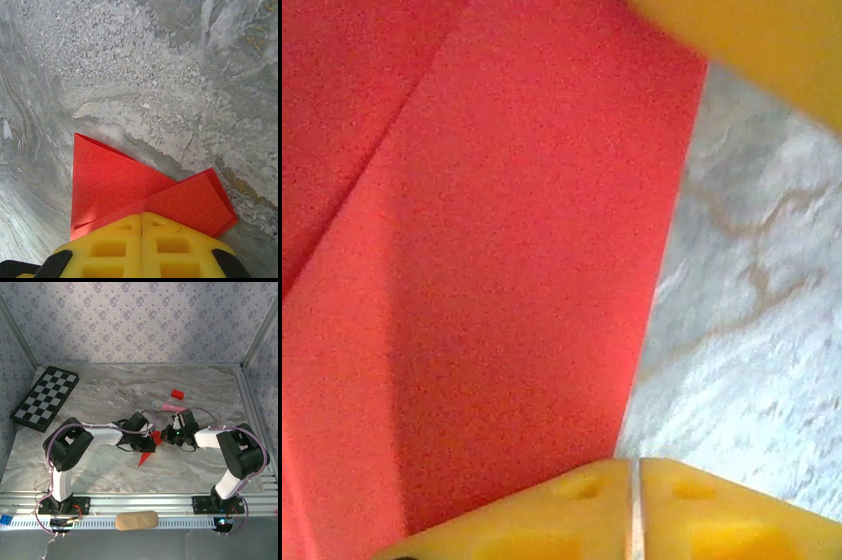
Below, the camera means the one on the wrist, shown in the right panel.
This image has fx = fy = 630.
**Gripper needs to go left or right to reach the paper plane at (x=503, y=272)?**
left

